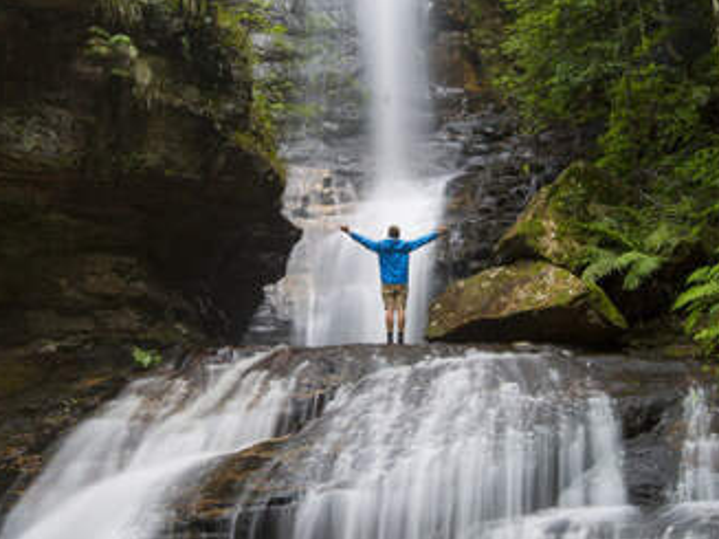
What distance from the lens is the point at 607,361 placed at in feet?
25.7

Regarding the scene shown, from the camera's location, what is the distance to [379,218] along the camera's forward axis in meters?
15.4

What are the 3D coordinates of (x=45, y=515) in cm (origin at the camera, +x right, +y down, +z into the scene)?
(-284, 223, 719)

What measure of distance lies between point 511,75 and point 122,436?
32.6 ft

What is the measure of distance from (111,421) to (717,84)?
953 centimetres

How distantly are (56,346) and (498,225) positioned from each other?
759 cm

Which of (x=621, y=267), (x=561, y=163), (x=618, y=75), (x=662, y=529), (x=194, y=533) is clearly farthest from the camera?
(x=561, y=163)

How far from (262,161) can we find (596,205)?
15.9ft

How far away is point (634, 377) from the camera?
282 inches

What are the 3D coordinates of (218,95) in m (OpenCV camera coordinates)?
(-1.88, -2.35, 10.24)

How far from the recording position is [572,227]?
412 inches

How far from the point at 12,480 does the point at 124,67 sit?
15.7 ft

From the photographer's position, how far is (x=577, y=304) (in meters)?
9.18

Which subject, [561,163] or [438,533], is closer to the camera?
[438,533]

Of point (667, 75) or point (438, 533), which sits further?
point (667, 75)

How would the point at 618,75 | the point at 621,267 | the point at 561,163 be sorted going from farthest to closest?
the point at 561,163, the point at 618,75, the point at 621,267

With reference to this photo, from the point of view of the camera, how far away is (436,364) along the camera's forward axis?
26.8ft

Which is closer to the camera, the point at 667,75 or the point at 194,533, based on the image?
the point at 194,533

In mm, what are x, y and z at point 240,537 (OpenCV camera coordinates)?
(-875, 2001, 5830)

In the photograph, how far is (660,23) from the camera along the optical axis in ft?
37.2

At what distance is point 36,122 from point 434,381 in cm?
555

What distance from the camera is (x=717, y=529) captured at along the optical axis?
4657mm

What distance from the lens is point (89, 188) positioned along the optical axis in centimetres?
968
